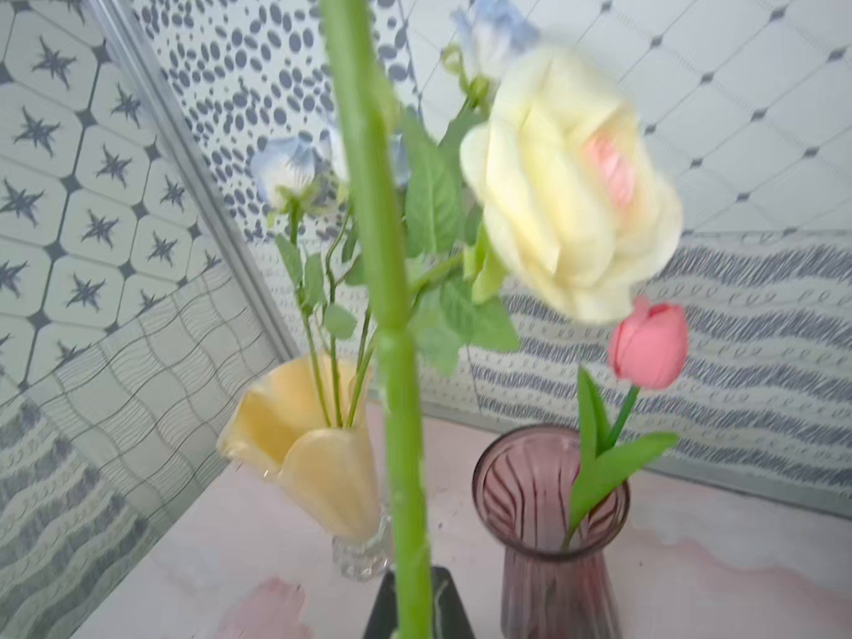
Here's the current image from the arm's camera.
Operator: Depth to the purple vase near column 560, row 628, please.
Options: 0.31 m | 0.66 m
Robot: 0.31 m
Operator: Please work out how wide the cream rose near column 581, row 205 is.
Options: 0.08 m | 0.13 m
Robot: 0.08 m
